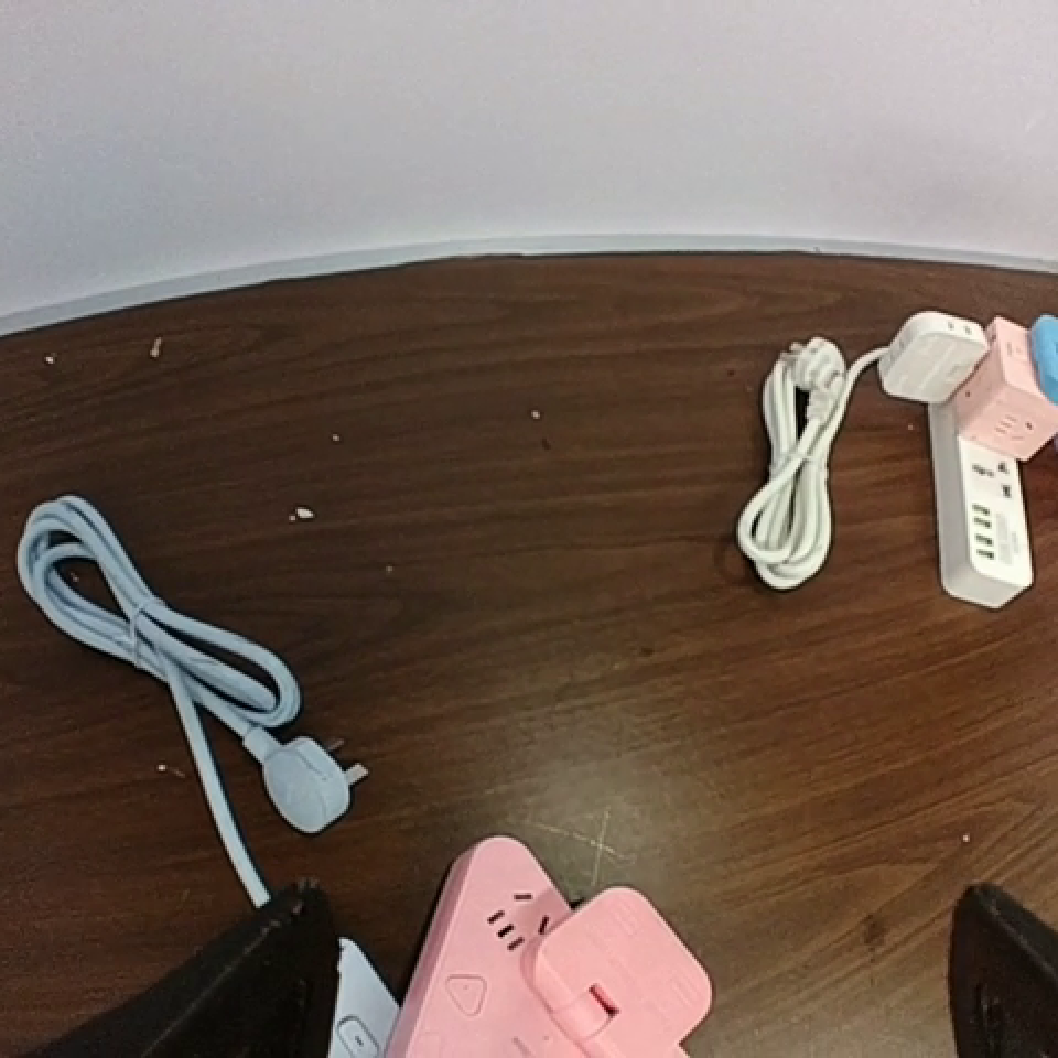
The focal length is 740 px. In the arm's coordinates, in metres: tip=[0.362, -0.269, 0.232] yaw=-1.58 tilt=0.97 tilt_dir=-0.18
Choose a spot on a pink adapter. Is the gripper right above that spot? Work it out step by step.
Pink adapter: at (521, 975)
Spot straight below the gripper: (524, 934)
Offset right in the image ≈ -0.001 m
Offset up in the image ≈ -0.016 m
Image right, in the arm's axes = (cos(yaw), sin(yaw)) = (cos(-1.58), sin(-1.58)) = (-0.009, -1.000)
Image up, in the arm's axes = (-sin(yaw), cos(yaw)) = (1.000, -0.009)
Move = offset right × image right + offset up × image up = -0.001 × (-0.009, -1.000) + (-0.016) × (1.000, -0.009) = (-0.016, 0.001) m
Goal = tip + move = (0.362, -0.269) + (-0.016, 0.001) = (0.346, -0.268) m
Distance to move = √((-0.016)² + 0.001²) = 0.016 m
Lined up (within 0.02 m)? 0.016 < 0.02, so yes
